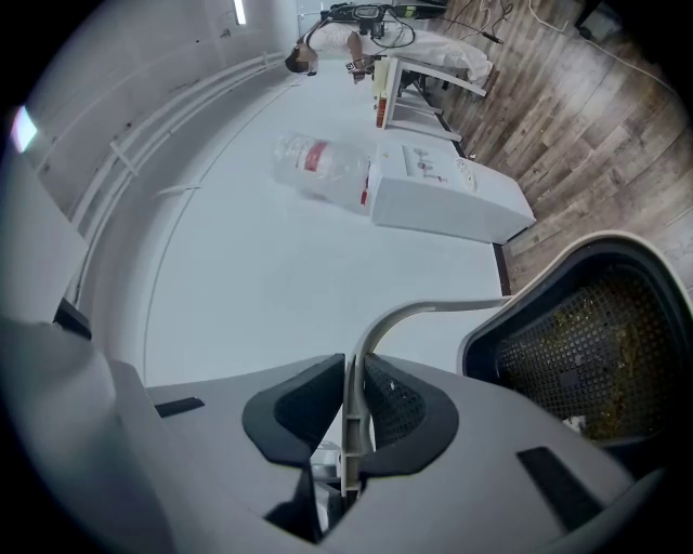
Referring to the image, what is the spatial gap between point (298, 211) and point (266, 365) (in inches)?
28.25

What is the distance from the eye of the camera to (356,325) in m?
0.629

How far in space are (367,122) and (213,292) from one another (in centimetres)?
165.0

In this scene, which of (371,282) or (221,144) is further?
(221,144)

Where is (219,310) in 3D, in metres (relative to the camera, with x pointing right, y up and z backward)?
(-0.591, -0.153, -0.609)

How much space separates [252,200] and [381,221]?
0.720 metres

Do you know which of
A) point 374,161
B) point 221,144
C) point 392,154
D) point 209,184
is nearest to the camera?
point 392,154

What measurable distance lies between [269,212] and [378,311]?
0.728 m

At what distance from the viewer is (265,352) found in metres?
0.574

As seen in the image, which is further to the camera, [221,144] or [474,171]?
[221,144]

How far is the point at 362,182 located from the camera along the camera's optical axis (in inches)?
25.19

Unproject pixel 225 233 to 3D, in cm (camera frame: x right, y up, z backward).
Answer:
(-66.5, 22.5, -72.9)

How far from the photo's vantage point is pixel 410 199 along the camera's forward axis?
1.927ft

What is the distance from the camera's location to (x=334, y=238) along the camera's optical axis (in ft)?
2.438

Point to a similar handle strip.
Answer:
(358, 368)

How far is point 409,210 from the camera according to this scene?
646 millimetres

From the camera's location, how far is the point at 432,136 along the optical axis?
1084mm

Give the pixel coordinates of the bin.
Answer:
[589,337]

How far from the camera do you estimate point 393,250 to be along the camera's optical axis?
0.737 metres
